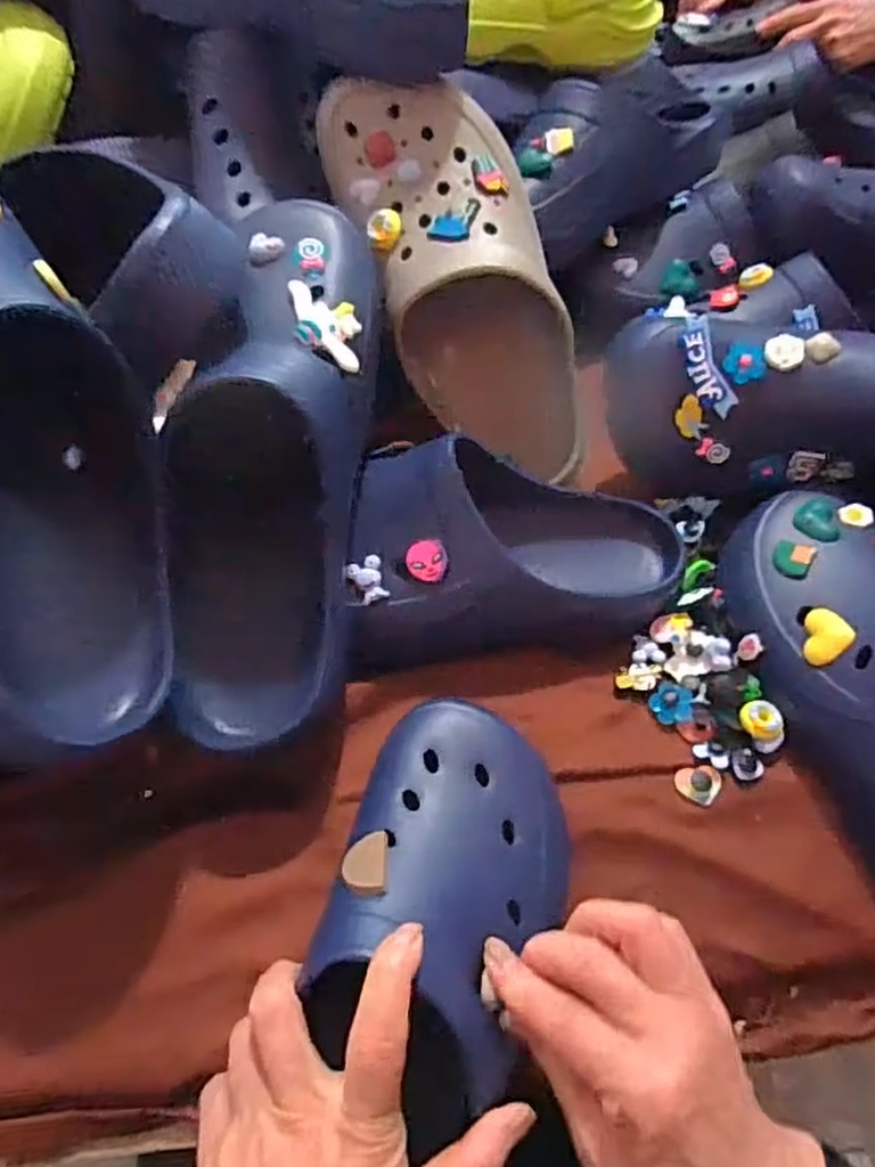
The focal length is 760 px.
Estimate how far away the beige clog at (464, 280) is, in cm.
48.6
